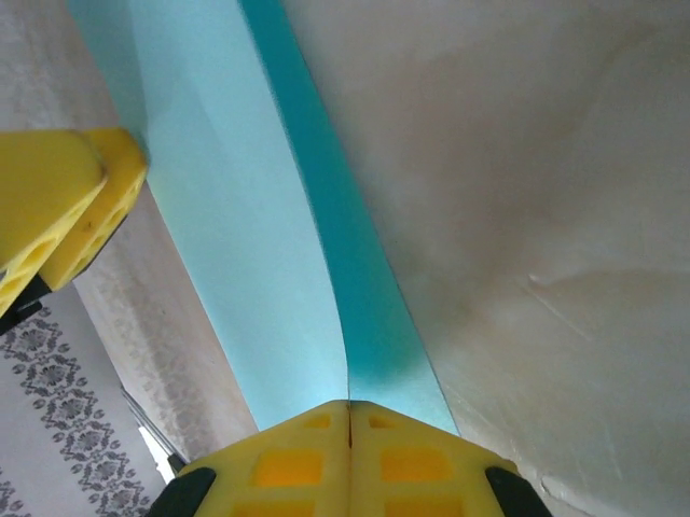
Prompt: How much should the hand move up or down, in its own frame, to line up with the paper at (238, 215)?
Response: up: 3.2 cm

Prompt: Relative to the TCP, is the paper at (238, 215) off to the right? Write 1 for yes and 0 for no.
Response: 0

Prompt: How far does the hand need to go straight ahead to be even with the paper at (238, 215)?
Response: approx. 4.7 cm

